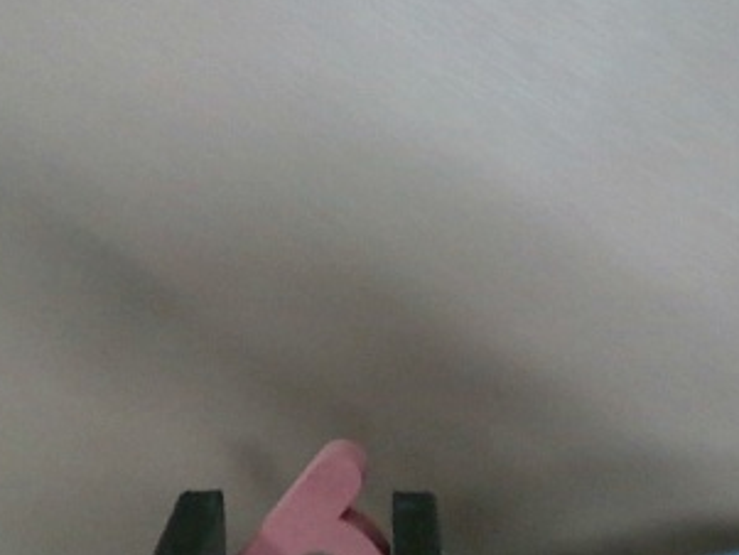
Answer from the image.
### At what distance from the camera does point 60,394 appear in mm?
218 millimetres.

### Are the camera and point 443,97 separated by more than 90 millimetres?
Yes.

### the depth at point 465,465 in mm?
216 millimetres.

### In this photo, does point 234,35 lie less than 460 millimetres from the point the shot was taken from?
Yes.

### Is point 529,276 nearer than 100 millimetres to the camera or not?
No.

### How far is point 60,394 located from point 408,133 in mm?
98 millimetres.

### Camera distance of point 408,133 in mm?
205 millimetres.

